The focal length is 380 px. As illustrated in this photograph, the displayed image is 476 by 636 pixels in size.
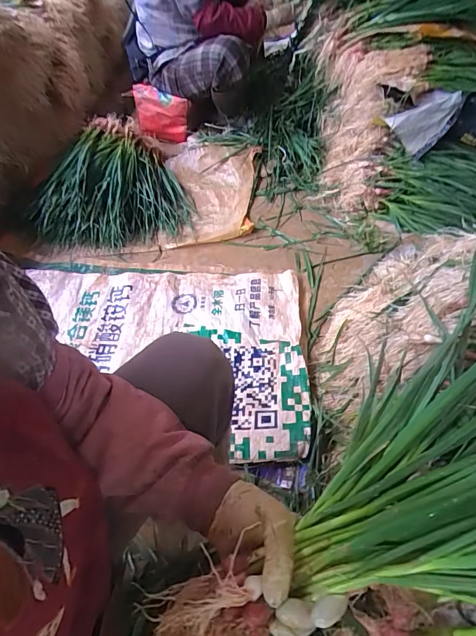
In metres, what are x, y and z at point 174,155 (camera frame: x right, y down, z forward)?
(-0.285, -0.724, 1.715)

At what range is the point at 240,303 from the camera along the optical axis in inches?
40.56

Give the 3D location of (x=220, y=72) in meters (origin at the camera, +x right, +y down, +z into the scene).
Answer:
(-0.059, -0.837, 1.309)

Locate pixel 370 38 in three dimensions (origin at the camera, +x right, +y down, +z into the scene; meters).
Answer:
(0.380, -0.802, 1.104)

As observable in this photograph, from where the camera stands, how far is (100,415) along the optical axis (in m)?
0.353

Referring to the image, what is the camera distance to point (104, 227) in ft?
4.143

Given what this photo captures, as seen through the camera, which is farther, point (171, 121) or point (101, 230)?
point (171, 121)

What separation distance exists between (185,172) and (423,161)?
0.988m

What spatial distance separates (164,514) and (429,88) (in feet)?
4.072

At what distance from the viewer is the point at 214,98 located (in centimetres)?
142.7

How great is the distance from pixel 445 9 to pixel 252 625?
1.466 meters

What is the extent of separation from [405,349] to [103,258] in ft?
3.218

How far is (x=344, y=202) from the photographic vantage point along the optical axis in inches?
50.15

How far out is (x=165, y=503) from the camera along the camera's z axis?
1.123ft

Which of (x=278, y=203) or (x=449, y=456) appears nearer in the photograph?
(x=449, y=456)

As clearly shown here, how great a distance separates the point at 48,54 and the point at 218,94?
27.61 inches

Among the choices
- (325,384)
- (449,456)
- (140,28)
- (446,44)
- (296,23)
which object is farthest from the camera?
(140,28)

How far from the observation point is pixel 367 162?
1210 millimetres

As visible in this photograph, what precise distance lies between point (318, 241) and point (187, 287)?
421mm

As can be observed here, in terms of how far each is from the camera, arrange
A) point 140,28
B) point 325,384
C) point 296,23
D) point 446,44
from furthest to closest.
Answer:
point 140,28 > point 296,23 > point 446,44 > point 325,384

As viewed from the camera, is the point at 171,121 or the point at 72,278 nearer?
the point at 72,278

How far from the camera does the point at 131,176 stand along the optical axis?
4.351 ft

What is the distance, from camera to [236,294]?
105.2 centimetres
